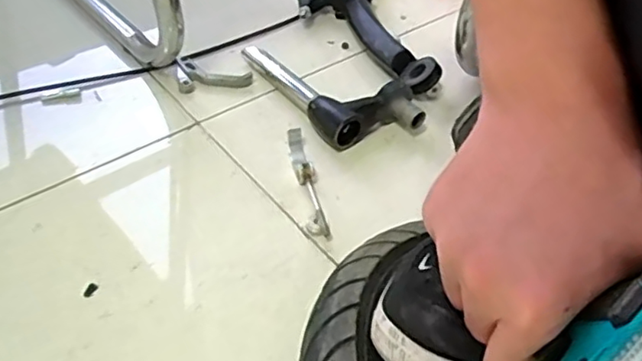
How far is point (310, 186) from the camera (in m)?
0.504
